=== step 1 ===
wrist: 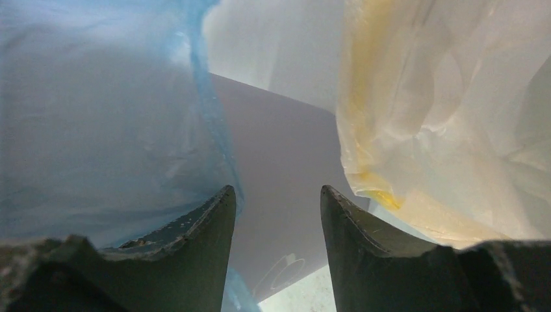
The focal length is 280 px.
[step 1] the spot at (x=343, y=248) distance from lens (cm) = 9.3
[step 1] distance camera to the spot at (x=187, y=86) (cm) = 17.6
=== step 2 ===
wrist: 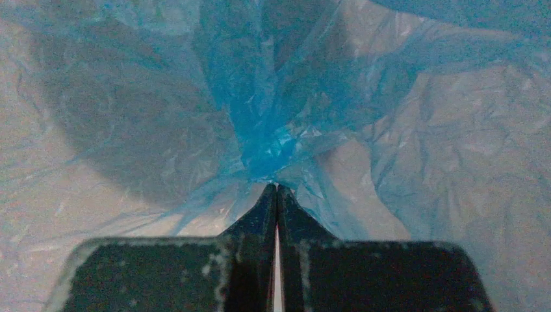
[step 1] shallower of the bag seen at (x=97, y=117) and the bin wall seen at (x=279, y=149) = bag
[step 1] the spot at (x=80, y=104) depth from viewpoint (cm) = 14.9
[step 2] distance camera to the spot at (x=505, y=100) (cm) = 18.4
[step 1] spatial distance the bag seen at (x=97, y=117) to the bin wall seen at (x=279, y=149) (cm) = 11.5
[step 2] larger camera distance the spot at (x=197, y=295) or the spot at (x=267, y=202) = spot at (x=267, y=202)
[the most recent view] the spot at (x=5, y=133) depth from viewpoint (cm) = 18.1
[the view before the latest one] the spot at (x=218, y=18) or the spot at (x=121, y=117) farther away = spot at (x=218, y=18)
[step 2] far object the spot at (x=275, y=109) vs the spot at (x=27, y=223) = spot at (x=27, y=223)
